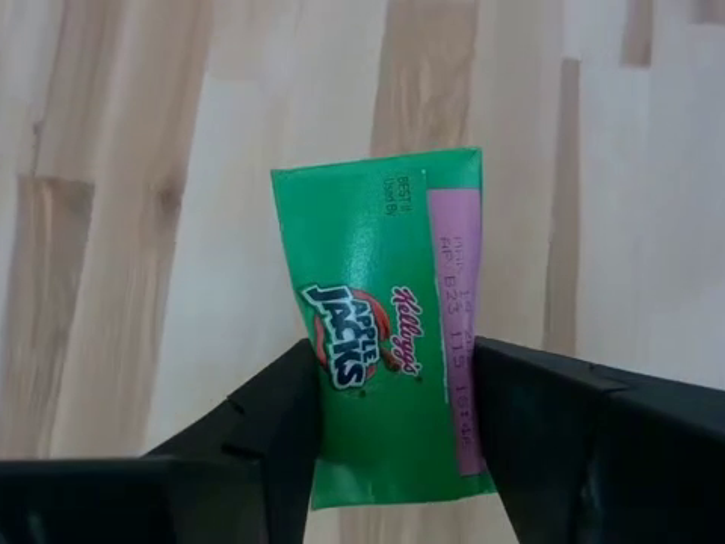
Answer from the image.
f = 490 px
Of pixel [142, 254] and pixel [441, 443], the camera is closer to pixel [441, 443].
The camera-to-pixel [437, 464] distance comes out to nine centimetres.
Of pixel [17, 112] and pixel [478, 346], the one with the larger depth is pixel [17, 112].
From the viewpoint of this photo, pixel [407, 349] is nine centimetres away.
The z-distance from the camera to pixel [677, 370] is twenty-four centimetres.
